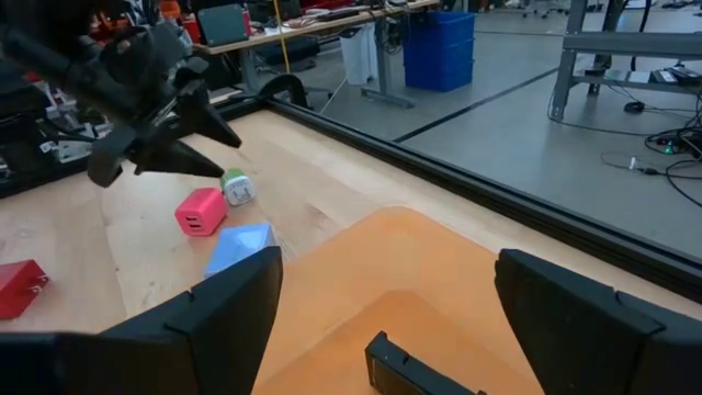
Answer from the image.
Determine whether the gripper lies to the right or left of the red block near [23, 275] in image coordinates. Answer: right
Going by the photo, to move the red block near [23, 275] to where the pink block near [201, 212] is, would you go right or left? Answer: right
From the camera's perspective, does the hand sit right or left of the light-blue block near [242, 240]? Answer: right
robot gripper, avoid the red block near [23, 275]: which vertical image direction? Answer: up
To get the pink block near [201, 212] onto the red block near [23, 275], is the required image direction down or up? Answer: down
